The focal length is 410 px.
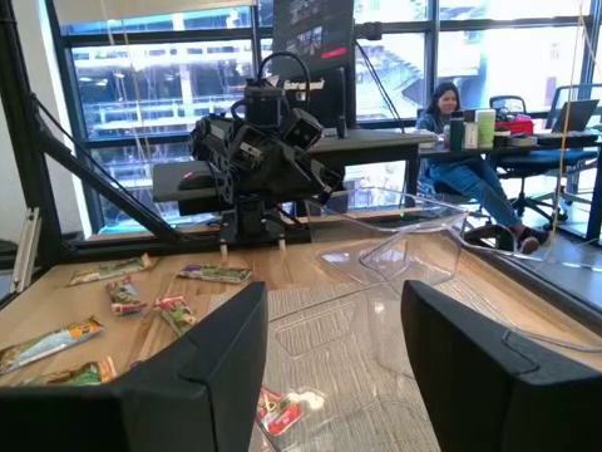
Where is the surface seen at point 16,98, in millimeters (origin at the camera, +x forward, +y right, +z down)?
(635, -450, -201)

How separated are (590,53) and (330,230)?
12.976 ft

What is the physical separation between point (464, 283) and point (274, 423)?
1.153ft

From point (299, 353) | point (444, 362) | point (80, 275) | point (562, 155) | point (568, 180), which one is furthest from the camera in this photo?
point (568, 180)

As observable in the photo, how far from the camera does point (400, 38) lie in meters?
3.444

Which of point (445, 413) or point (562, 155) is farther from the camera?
point (562, 155)

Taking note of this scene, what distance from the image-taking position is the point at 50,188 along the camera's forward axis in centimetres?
70.1

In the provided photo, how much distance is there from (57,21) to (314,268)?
3.320 meters

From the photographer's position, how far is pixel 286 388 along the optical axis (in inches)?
14.94

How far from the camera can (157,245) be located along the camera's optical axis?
74.3 centimetres

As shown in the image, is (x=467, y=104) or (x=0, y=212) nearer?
(x=0, y=212)

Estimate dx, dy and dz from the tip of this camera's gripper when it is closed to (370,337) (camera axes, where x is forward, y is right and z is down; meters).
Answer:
(0.346, 0.068, 0.105)

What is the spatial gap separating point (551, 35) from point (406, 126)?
1450mm

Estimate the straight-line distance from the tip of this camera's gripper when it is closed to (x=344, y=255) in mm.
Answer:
596

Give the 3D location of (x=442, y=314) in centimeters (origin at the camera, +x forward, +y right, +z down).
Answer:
(8.2, 2.8, 1.8)

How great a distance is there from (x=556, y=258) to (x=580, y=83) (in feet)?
6.088

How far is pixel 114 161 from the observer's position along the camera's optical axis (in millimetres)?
3379

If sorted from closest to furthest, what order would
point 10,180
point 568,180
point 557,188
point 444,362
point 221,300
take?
point 444,362 → point 221,300 → point 10,180 → point 557,188 → point 568,180

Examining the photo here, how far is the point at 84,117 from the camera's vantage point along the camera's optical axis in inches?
129.21

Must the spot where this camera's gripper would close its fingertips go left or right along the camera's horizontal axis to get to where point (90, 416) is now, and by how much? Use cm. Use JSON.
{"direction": "left", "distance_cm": 2.8}

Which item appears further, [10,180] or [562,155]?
[10,180]

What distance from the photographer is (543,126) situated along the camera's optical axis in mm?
3355

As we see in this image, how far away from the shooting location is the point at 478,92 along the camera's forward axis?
3.577 meters

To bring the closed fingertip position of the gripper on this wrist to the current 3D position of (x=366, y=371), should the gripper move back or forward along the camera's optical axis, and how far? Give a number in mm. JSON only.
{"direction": "forward", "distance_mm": 290}

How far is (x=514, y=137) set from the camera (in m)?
2.420

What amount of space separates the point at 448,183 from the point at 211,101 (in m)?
1.983

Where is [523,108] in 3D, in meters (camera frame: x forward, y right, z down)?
(3.558, 1.941, -1.022)
